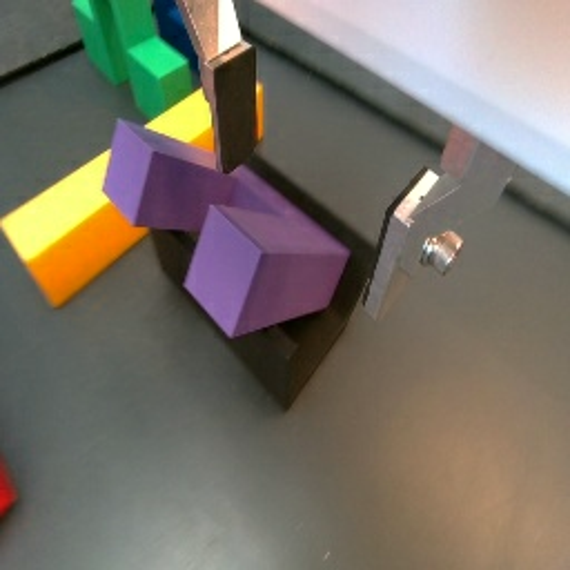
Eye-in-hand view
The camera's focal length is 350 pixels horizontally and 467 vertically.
1. how far the spot at pixel x=185, y=542 from the spot at pixel x=230, y=464
Options: 14.9 centimeters | 3.5 centimeters | 31.0 centimeters | 7.2 centimeters
3.5 centimeters
2. What's the camera's distance to the spot at pixel x=323, y=274?
Options: 58.3 centimeters | 100.6 centimeters | 33.7 centimeters | 19.5 centimeters
19.5 centimeters
3. distance from camera to the spot at pixel x=185, y=542?
Options: 58.6 centimeters | 31.6 centimeters | 17.0 centimeters | 108.7 centimeters
17.0 centimeters
4. Roughly how far is the spot at pixel x=56, y=174 from the spot at pixel x=323, y=274 in the actual scene?
Options: 6.8 centimeters | 24.7 centimeters | 12.9 centimeters
24.7 centimeters
5. Which is farther away in this picture, the spot at pixel x=417, y=210 or the spot at pixel x=339, y=143?
Options: the spot at pixel x=339, y=143 | the spot at pixel x=417, y=210
the spot at pixel x=339, y=143
6. distance camera the spot at pixel x=230, y=464
Options: 29.8 centimeters | 18.8 centimeters | 47.3 centimeters | 75.2 centimeters
18.8 centimeters
7. Say the depth of the spot at pixel x=221, y=136.
Options: 115.7 centimeters | 15.9 centimeters | 59.8 centimeters | 30.9 centimeters
15.9 centimeters
